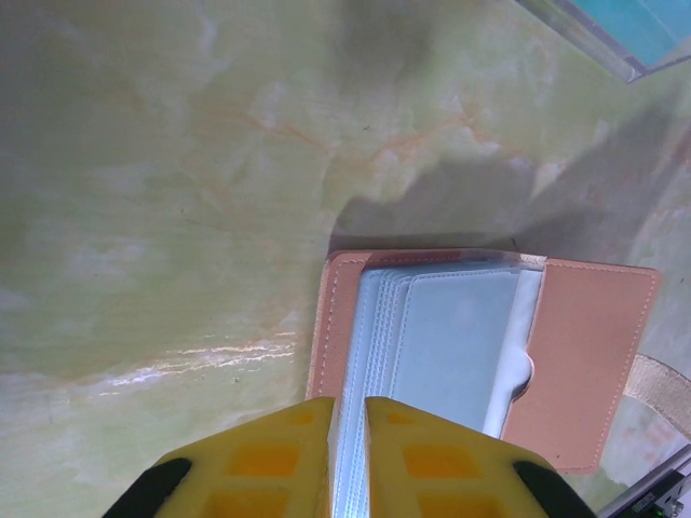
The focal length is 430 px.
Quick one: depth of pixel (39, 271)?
approx. 8.6 cm
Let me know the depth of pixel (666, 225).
approx. 26.4 cm
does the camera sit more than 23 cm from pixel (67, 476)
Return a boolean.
false
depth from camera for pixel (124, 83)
approx. 8.6 cm
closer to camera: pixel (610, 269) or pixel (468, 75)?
pixel (468, 75)
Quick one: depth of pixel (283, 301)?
approx. 12.1 cm
